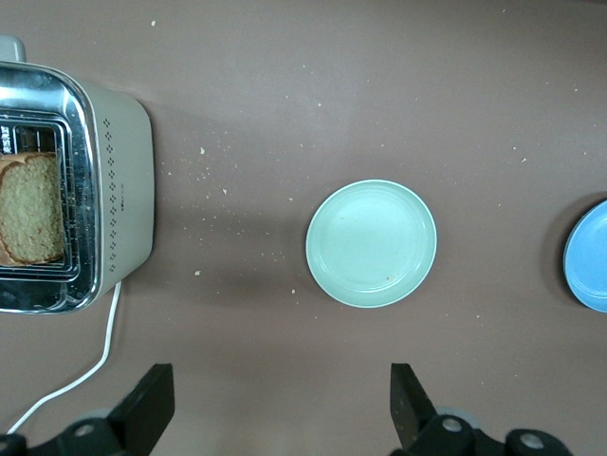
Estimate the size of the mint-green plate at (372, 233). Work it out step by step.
Physical size ≈ 19.8 cm
Opposite edges: (306, 243), (436, 243)
Size in pixels = 436 − 306 = 130 px
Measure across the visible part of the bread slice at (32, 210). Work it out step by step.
Physical size ≈ 10.5 cm
Opposite edges: (32, 153), (32, 263)
Size in pixels = 263 − 153 = 110 px
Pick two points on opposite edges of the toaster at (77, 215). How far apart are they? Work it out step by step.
Physical size ≈ 22.9 cm
Opposite edges: (77, 81), (77, 309)
Size in pixels = 309 − 81 = 228 px
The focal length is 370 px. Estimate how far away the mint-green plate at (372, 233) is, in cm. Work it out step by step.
Depth = focal length × physical size / size in pixels = 370 × 19.8 / 130 = 56.4 cm
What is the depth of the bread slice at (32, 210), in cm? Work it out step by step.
Depth = focal length × physical size / size in pixels = 370 × 10.5 / 110 = 35.3 cm
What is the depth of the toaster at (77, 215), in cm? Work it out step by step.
Depth = focal length × physical size / size in pixels = 370 × 22.9 / 228 = 37.2 cm
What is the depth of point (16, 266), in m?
0.369
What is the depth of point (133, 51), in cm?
49.6
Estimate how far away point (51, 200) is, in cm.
36.3
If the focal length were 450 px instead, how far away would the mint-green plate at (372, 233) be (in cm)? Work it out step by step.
Depth = focal length × physical size / size in pixels = 450 × 19.8 / 130 = 68.5 cm
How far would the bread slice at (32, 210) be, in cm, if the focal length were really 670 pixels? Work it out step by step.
Depth = focal length × physical size / size in pixels = 670 × 10.5 / 110 = 64.0 cm
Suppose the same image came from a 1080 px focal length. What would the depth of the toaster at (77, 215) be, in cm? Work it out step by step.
Depth = focal length × physical size / size in pixels = 1080 × 22.9 / 228 = 108.5 cm
